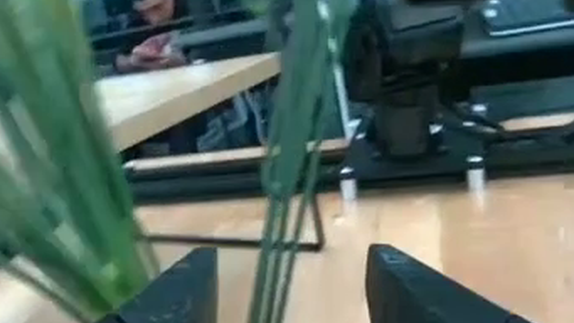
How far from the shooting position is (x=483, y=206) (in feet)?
1.413

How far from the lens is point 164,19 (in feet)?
7.270

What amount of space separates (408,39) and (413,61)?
20 mm

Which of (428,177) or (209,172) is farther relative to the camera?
(209,172)

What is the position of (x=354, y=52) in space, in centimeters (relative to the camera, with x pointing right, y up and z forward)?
(5.6, 9.2, 47.5)

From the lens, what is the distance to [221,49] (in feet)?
2.916

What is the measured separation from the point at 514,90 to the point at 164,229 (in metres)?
0.486

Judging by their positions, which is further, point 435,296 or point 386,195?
point 386,195

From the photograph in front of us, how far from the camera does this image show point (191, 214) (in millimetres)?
527

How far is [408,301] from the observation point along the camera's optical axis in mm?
86

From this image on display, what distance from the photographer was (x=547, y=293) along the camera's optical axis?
12.14 inches

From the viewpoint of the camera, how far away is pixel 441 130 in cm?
50.8

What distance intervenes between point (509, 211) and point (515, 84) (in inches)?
14.25

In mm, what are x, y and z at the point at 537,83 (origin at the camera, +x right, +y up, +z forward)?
(316, 99, 717)

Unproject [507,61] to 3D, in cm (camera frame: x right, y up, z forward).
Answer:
(27.7, 12.6, 71.3)

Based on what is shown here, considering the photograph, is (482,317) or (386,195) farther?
(386,195)

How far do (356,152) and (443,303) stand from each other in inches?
17.97

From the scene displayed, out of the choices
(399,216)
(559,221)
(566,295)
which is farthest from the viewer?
(399,216)

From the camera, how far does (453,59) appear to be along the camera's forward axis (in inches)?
18.67

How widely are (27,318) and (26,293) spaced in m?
0.048

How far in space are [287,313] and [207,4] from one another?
72.6 centimetres

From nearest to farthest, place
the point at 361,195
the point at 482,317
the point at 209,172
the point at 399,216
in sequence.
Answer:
the point at 482,317 < the point at 399,216 < the point at 361,195 < the point at 209,172

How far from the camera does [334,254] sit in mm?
399
